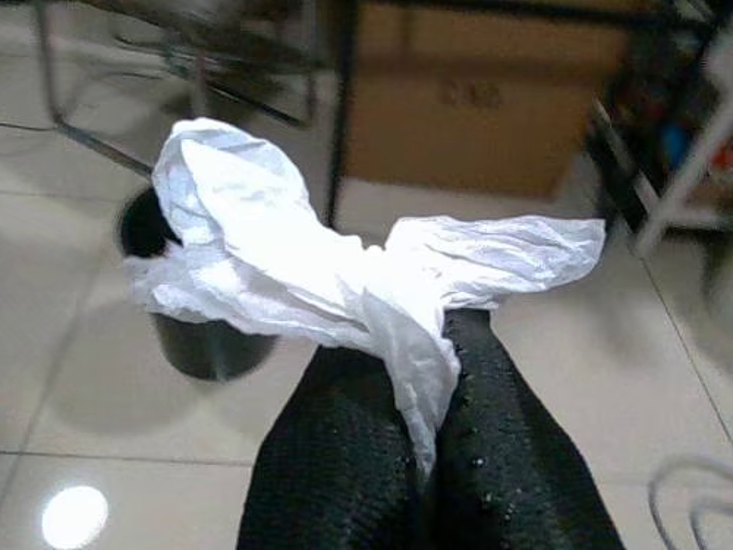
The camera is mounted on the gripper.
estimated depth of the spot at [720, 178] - 1169 mm.
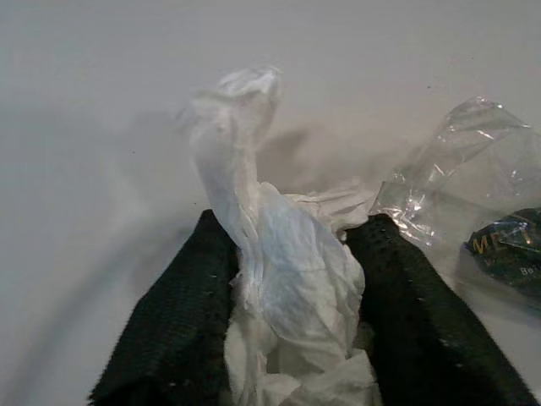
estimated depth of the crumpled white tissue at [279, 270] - 70 mm.
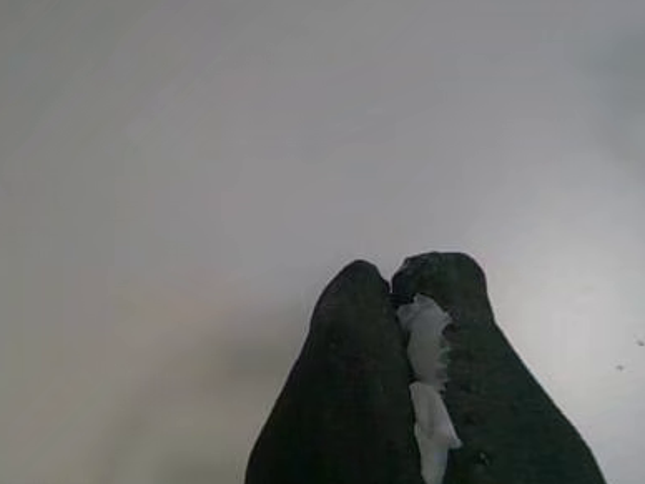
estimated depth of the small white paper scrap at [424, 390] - 68 mm.
